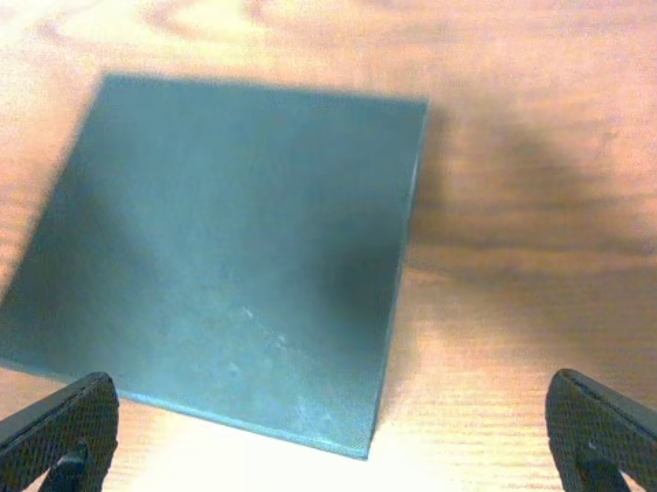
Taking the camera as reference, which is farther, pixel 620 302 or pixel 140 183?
pixel 620 302

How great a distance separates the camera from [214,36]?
1.250 feet

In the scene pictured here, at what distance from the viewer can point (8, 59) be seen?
405mm

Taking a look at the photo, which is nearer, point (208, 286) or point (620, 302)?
point (208, 286)

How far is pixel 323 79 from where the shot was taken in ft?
1.154

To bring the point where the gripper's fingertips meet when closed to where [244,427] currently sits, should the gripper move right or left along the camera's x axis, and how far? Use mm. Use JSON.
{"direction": "left", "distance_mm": 36}

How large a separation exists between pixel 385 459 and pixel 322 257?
5.28 inches

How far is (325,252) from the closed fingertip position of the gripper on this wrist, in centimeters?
12.5

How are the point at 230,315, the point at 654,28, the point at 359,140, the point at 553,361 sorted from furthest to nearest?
the point at 654,28
the point at 553,361
the point at 359,140
the point at 230,315

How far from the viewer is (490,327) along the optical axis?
0.277 metres

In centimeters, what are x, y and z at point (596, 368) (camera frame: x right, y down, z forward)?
(15.8, 7.3, 26.2)

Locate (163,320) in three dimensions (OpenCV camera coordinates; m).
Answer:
(-0.081, 0.036, 0.216)

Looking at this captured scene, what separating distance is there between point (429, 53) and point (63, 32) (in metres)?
0.334

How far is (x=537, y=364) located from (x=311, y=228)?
0.162 meters

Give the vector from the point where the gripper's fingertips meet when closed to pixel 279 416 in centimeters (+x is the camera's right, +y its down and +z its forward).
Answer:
(-2.1, 4.0, 10.0)

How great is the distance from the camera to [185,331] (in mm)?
213

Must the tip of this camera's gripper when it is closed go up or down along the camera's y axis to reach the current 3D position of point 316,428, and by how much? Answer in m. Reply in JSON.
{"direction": "down", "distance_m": 0.044}

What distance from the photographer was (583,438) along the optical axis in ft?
0.265

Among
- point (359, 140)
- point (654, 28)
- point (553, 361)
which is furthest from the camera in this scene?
point (654, 28)

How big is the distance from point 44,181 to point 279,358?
0.916ft

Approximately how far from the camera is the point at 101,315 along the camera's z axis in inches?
8.73

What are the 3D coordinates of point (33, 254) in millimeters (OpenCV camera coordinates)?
(-159, 5, 237)

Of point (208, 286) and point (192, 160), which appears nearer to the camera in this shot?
point (208, 286)

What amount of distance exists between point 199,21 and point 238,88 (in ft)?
0.596

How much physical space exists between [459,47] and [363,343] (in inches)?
10.28

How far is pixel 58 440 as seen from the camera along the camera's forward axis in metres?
0.078

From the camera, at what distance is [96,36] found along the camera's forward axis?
0.400 m
